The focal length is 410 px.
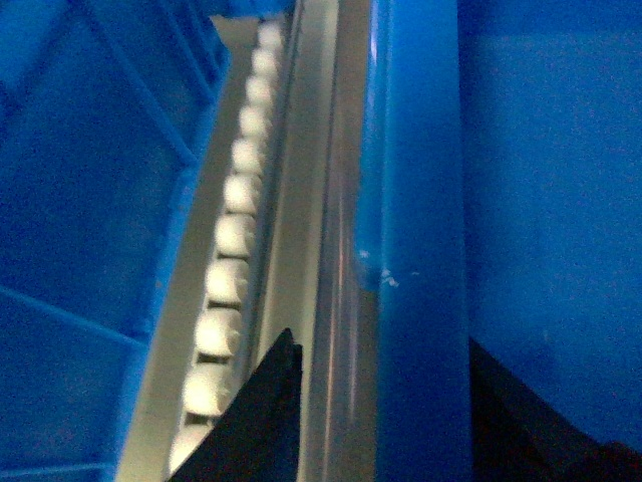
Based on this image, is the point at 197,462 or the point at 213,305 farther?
the point at 213,305

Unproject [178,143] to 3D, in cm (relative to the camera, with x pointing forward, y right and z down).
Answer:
(28.8, -10.9, -7.7)

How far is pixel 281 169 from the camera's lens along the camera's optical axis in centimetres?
31.5

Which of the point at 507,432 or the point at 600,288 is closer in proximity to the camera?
the point at 507,432

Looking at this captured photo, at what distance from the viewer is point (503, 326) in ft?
0.685

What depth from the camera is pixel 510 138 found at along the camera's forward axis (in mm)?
238

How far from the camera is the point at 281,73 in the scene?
358mm

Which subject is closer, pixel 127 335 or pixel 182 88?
pixel 127 335

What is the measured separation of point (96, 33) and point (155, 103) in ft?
0.184

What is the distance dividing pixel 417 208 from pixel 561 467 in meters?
0.047

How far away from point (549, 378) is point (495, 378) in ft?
0.477

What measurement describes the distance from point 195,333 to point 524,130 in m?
0.238

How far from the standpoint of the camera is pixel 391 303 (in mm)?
69

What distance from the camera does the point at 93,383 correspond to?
213mm

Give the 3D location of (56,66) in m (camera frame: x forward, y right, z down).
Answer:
(0.173, -0.118, -0.079)

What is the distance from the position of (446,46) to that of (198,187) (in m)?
0.270

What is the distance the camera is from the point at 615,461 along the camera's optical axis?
0.155 feet

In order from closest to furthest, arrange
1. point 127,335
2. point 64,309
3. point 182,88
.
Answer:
point 64,309 < point 127,335 < point 182,88

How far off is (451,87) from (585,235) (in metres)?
0.181

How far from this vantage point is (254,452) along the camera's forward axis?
0.070 metres

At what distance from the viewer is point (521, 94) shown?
0.802ft

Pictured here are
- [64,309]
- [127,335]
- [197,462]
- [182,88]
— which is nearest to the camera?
[197,462]

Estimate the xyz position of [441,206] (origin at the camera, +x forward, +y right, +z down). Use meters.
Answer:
(0.072, 0.020, -0.008)
